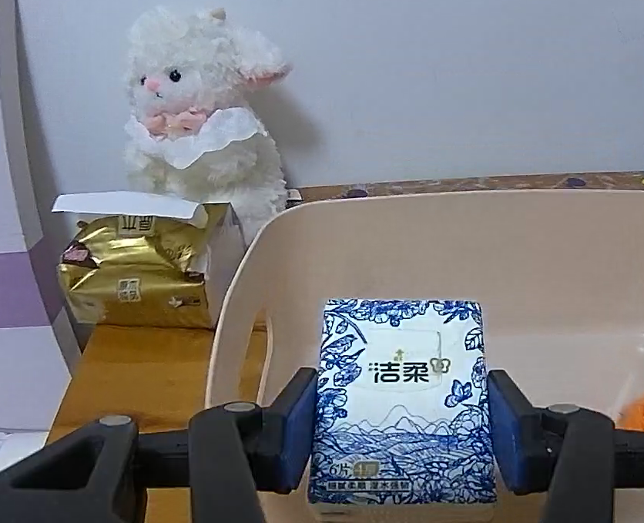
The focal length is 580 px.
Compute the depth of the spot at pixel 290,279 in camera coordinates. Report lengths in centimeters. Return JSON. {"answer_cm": 36.6}
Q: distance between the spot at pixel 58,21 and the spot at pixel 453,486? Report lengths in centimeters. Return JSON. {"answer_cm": 61.0}
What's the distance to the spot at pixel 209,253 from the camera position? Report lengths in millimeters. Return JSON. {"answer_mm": 446}
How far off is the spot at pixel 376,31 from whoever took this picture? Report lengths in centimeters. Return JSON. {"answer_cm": 55.4}
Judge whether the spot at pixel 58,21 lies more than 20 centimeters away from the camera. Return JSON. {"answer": true}
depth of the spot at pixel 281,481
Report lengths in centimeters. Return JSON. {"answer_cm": 10.5}
